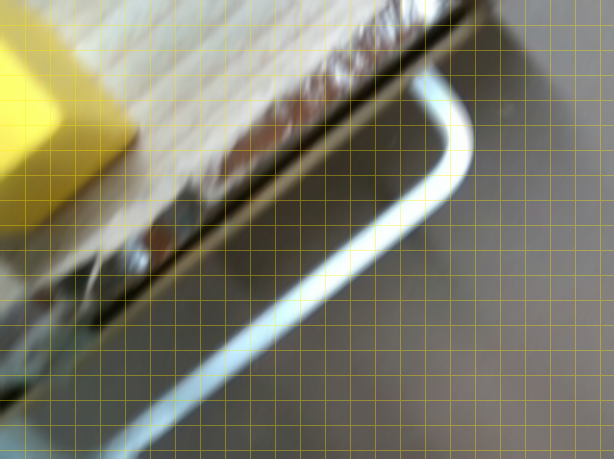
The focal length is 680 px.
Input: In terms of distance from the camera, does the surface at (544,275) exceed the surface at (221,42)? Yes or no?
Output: Yes.
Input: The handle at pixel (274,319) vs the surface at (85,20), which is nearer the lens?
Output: The handle at pixel (274,319).
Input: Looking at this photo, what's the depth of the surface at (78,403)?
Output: 14.1 inches.
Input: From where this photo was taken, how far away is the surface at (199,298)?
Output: 13.6 inches.
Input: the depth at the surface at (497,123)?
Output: 12.6 inches.
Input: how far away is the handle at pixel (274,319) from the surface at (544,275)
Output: 6.9 inches.
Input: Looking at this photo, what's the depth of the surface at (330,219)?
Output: 13.2 inches.
